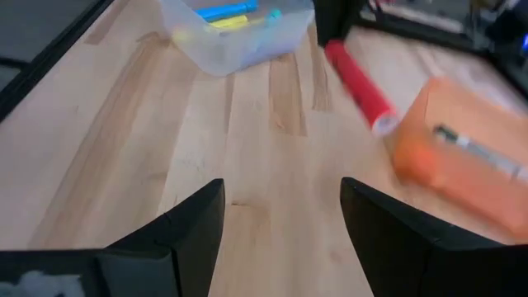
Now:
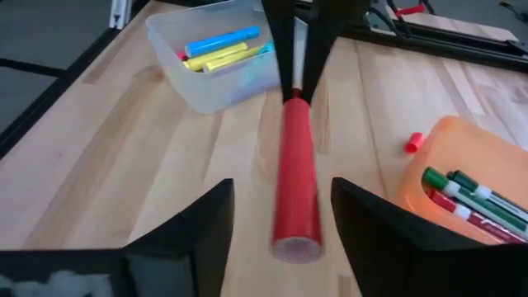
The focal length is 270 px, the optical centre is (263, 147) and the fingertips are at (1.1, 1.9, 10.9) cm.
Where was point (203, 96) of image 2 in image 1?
[217, 56]
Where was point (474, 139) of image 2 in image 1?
[459, 97]
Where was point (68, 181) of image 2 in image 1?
[91, 132]
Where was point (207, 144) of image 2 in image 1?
[224, 102]
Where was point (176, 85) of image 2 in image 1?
[186, 48]
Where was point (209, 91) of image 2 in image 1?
[223, 52]
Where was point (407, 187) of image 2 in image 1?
[408, 137]
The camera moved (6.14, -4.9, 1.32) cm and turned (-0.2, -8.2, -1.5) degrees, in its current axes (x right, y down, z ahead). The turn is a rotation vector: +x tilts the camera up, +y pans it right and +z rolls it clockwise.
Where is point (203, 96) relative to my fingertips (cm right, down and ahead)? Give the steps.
In image 1: (217, 56)
Lens distortion: small
With the camera's turn undone = (217, 56) rotated by (0.2, 8.2, 1.5) degrees = (258, 56)
Disparity in x = 258 - 203 = 55 px
Pixels from centre = 258 - 263 = -5 px
Depth = (focal length * move right - pixels from centre * move ahead) / disparity = (270 * 6.14 - (-5) * 1.32) / 55 = (1657.8 - (-6.6)) / 55 = 1664.4 / 55 = 30.3 cm
Right of the camera = (x - centre x) * depth / focal length = (203 - 263) * 30.3 / 270 = -6.7 cm
Down from the camera = (y - centre y) * depth / focal length = (96 - 147) * 30.3 / 270 = -5.7 cm
From the fingertips = (right, down, depth) - fingertips = (-6.7, -5.7, 30.3) - (1.1, 1.9, 10.9) = (-7.8, -7.6, 19.4) cm
Between the fingers? no
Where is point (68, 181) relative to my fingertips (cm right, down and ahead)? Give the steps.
In image 1: (91, 132)
Lens distortion: small
With the camera's turn undone = (91, 132) rotated by (0.2, 8.2, 1.5) degrees = (141, 129)
Disparity in x = 141 - 68 = 73 px
Pixels from centre = 141 - 263 = -122 px
Depth = (focal length * move right - pixels from centre * move ahead) / disparity = (270 * 6.14 - (-122) * 1.32) / 73 = (1657.8 - (-161.04)) / 73 = 1818.84 / 73 = 24.9 cm
Right of the camera ≈ -18.3 cm
Down from the camera ≈ 3.1 cm
From the fingertips = (right, down, depth) - fingertips = (-18.3, 3.1, 24.9) - (1.1, 1.9, 10.9) = (-19.4, 1.2, 14.0) cm
Between the fingers? no
